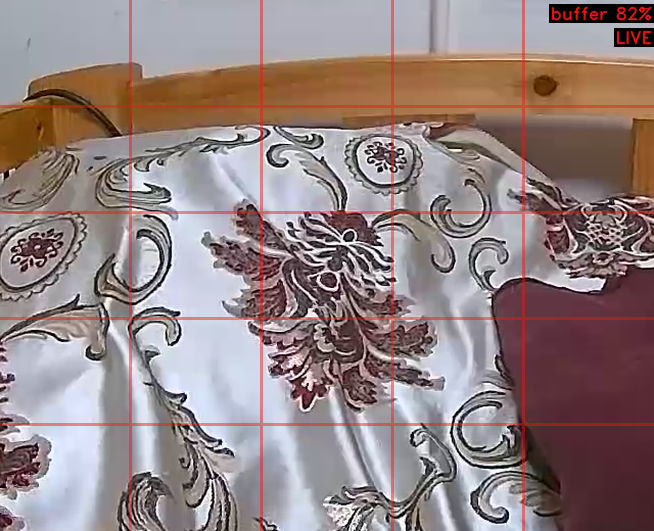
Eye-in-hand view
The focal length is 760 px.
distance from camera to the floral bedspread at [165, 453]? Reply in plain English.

The depth at the floral bedspread at [165, 453] is 0.325 m.

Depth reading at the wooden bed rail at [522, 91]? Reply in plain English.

In camera coordinates, the wooden bed rail at [522, 91] has a depth of 0.658 m.

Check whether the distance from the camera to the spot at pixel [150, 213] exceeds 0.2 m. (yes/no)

Yes

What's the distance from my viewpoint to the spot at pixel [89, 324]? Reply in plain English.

The estimated depth of the spot at pixel [89, 324] from the camera is 0.400 m.

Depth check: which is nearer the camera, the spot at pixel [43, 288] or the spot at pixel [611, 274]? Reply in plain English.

Comparing the spot at pixel [43, 288] and the spot at pixel [611, 274], the smaller distance from the camera belongs to the spot at pixel [43, 288].

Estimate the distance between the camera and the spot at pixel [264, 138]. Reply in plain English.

The camera sees the spot at pixel [264, 138] at a depth of 0.587 m.

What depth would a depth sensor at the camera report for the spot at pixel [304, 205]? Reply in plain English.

The spot at pixel [304, 205] sits 0.540 m from the camera.

